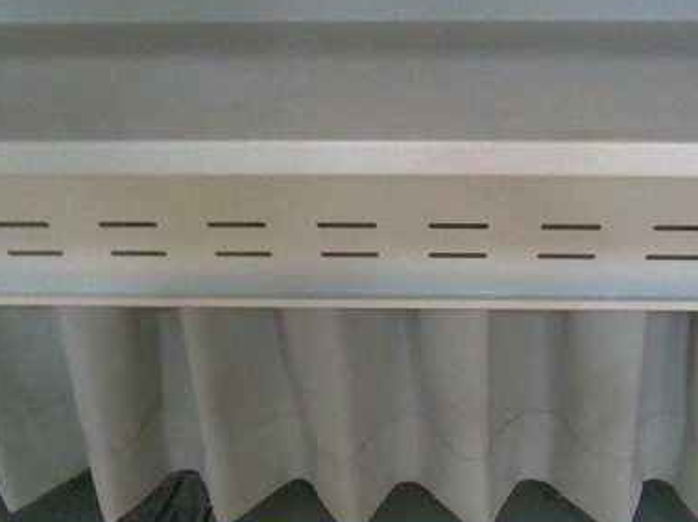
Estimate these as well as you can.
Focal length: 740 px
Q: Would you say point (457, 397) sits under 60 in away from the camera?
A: Yes.
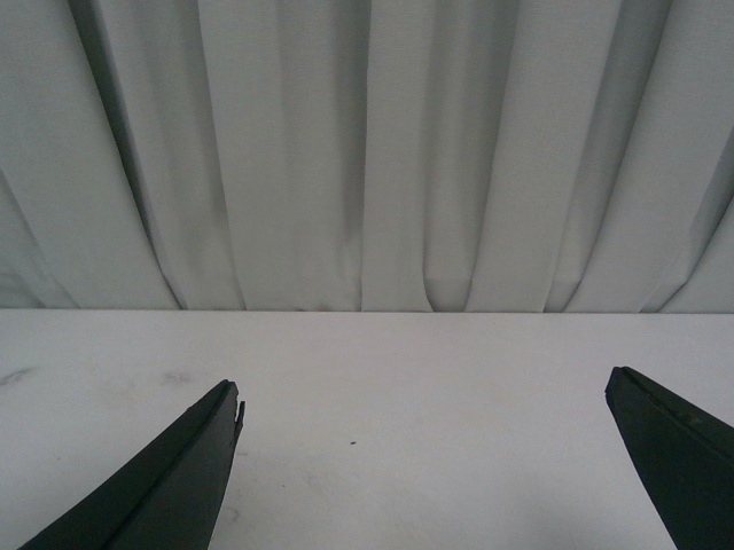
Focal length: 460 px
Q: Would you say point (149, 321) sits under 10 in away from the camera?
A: No.
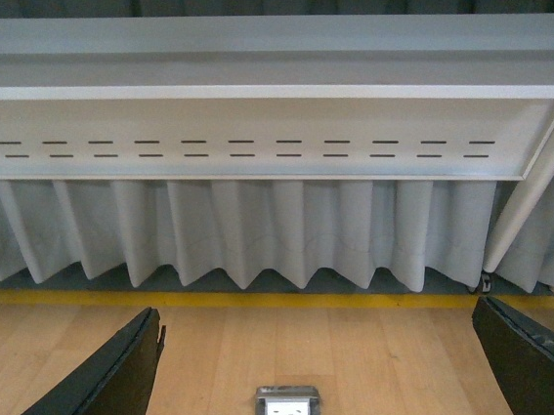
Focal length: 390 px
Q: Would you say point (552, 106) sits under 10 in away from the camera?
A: No.
